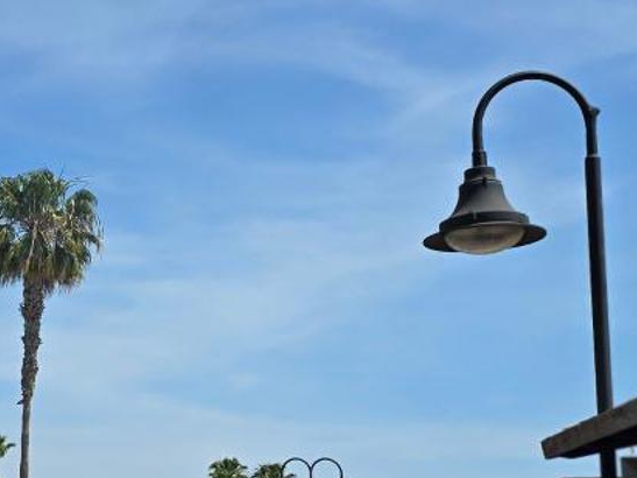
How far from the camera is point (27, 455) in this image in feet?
155

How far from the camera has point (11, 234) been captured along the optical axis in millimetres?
47679

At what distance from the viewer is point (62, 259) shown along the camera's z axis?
1887 inches

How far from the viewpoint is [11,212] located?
48.0 metres

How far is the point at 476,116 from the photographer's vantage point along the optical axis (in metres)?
9.81

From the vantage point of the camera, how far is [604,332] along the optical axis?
945cm

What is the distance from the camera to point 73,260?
48.2m
